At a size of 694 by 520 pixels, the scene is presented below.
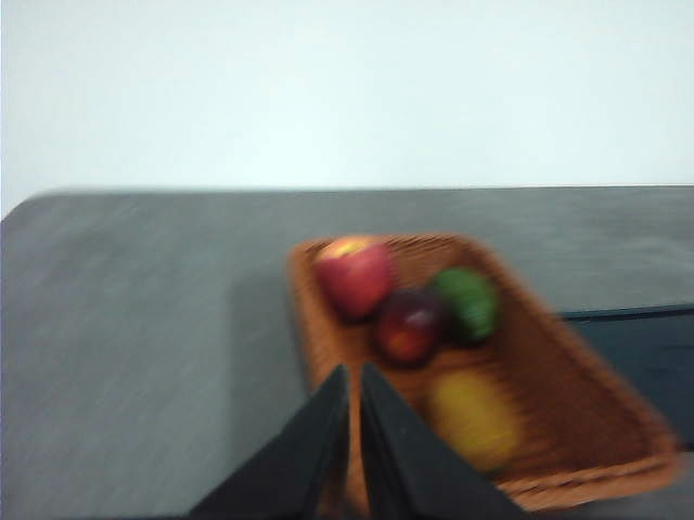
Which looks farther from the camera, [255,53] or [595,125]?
[595,125]

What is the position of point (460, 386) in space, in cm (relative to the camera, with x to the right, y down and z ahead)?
(6.7, 8.0, 31.4)

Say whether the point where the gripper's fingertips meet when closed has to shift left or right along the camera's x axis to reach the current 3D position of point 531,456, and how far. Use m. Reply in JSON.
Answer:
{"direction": "right", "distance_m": 0.117}

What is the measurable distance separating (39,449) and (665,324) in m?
0.545

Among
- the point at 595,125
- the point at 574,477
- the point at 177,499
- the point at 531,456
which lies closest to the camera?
the point at 574,477

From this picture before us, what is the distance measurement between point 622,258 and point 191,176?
23.30 inches

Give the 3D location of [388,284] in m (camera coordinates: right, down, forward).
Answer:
(0.028, 0.020, 0.418)

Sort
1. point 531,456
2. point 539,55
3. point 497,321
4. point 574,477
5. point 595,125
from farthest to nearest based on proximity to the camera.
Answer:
point 595,125 > point 539,55 > point 497,321 > point 531,456 > point 574,477

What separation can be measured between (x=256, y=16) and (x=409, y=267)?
0.381 metres

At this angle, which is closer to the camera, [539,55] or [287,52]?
[287,52]

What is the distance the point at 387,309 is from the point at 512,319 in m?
0.108

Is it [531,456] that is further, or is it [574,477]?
[531,456]

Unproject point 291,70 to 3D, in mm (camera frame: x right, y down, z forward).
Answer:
(-86, -254, 662)

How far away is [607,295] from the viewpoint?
21.33 inches

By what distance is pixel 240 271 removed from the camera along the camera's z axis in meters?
0.530

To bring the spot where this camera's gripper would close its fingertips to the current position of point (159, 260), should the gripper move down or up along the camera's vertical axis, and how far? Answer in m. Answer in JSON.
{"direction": "up", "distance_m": 0.030}

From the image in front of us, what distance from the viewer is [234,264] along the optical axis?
541 millimetres

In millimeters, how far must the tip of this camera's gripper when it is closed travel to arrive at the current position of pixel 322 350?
213

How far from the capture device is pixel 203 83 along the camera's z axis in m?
0.649

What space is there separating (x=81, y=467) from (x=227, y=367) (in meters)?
0.119

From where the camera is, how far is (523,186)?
32.98 inches

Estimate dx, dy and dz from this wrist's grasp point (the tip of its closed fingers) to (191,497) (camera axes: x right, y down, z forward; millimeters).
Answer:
(-99, 113, 174)

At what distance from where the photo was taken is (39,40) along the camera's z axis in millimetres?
586

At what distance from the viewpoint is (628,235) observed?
68.6 cm

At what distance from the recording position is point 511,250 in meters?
0.621

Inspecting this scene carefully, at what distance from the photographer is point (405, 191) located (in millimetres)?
784

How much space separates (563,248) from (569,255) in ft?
0.056
